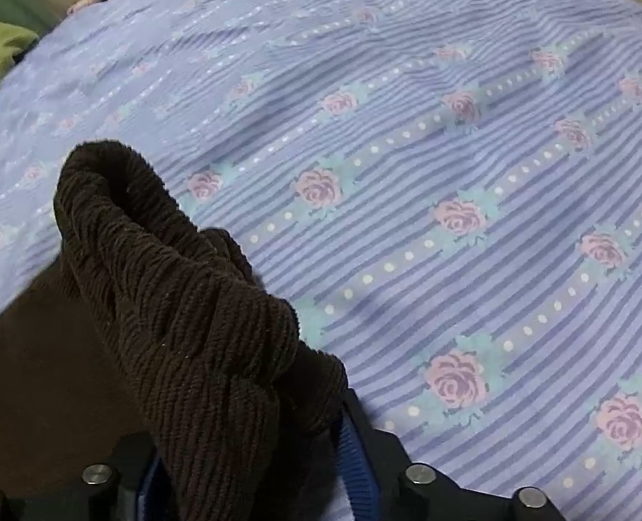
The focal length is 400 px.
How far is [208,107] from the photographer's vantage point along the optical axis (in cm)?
22.7

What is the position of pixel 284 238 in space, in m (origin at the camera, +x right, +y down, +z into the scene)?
(-0.015, -0.009, 0.165)

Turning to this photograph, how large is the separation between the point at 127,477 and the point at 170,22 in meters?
0.43

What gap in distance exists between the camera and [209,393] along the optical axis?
84 mm

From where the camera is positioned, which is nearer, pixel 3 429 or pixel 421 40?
pixel 3 429

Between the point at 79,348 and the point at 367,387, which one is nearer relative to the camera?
the point at 367,387

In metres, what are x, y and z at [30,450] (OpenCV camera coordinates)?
(-0.128, 0.085, 0.128)

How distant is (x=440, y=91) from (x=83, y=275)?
183mm

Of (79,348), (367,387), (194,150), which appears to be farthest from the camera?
(194,150)

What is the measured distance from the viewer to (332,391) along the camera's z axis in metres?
0.11

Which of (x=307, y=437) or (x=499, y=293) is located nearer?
(x=307, y=437)

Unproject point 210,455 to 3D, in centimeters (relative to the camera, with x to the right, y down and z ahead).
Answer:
(-2.3, 4.3, 7.8)

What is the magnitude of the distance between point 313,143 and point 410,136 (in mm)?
47

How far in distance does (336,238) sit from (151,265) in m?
0.08

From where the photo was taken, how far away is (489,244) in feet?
0.46

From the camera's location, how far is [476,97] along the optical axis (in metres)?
0.18

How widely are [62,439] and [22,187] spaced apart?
0.24m

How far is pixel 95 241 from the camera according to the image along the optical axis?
0.10m

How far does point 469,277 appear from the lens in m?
0.14

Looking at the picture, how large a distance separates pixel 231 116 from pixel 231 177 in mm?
47

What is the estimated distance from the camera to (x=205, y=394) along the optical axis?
0.08 meters

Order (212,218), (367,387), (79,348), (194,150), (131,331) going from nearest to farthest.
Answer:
1. (131,331)
2. (367,387)
3. (79,348)
4. (212,218)
5. (194,150)

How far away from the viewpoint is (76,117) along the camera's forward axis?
291mm
